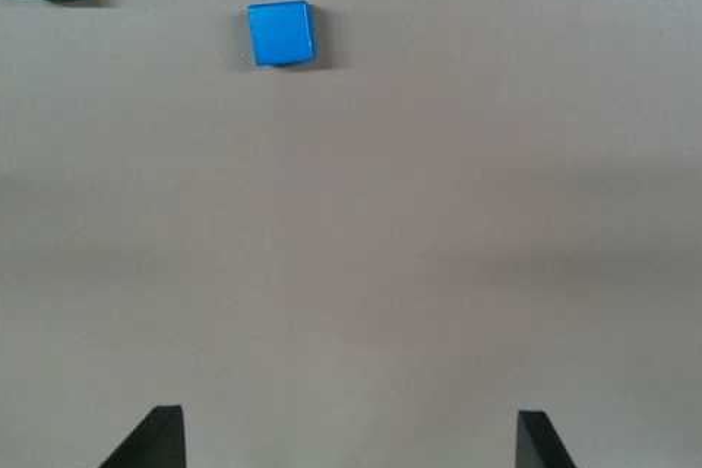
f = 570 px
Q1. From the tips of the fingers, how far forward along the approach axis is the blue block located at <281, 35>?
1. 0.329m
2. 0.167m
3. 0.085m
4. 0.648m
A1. 1

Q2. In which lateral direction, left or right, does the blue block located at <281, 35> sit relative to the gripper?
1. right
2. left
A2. 2

